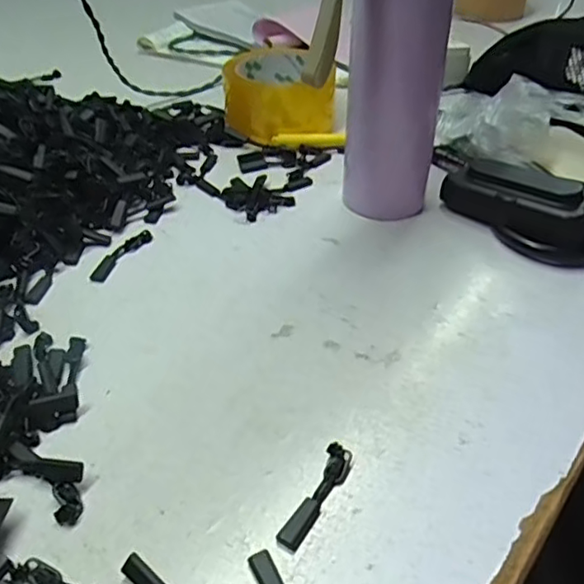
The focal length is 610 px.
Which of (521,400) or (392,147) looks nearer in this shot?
(521,400)

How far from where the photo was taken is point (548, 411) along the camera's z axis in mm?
319

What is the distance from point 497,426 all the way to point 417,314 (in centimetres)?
9.0

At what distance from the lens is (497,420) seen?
314 millimetres

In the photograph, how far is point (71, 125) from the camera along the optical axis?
1.533 feet

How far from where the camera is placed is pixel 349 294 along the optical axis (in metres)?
0.389

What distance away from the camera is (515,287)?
1.293ft

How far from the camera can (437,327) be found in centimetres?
36.5

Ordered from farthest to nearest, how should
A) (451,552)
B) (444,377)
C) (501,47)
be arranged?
(501,47), (444,377), (451,552)

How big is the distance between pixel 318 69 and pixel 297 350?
0.541 feet

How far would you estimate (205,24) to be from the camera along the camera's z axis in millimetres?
783

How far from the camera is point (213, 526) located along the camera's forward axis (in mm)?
269

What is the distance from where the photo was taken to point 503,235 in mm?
428

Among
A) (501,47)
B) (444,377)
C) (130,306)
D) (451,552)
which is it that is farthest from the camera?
(501,47)

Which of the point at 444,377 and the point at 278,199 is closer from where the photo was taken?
the point at 444,377

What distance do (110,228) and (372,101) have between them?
208 millimetres

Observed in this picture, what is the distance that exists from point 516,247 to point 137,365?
26.5cm

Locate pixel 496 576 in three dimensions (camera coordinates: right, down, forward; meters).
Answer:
(0.085, 0.118, 0.251)

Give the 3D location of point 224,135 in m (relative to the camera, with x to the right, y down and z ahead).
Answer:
(-0.061, -0.141, 0.548)

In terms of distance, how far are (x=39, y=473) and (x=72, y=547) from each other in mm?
43

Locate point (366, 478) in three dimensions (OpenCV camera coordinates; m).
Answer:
(0.035, 0.088, 0.287)

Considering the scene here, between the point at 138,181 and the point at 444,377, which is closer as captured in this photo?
the point at 444,377

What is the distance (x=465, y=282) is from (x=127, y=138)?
0.992 ft
